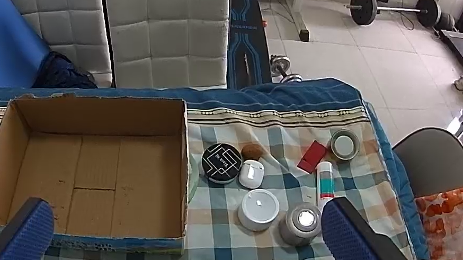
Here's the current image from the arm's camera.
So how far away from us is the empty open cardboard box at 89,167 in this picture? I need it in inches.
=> It's about 23.1 inches away.
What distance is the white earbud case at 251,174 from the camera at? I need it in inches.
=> It's 22.7 inches away.
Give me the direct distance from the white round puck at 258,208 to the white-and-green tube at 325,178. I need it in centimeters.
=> My estimate is 15.0 centimeters.
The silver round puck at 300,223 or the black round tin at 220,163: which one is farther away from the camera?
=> The black round tin is the more distant one.
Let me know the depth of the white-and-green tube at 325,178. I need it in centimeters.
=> Looks like 56.0 centimeters.
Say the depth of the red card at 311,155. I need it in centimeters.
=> 60.4 centimeters.
